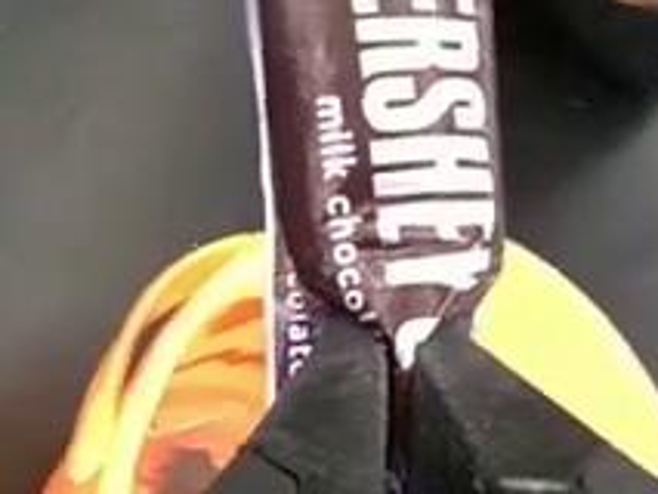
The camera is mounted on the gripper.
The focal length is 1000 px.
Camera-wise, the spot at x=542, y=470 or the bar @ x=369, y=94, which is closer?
the spot at x=542, y=470
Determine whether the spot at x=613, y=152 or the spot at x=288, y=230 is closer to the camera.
the spot at x=288, y=230
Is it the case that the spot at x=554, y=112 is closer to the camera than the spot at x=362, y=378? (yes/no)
no
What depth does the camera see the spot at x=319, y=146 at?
10.3 centimeters
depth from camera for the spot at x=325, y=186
10.3 centimeters
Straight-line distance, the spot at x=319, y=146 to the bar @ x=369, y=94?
0.8 centimeters
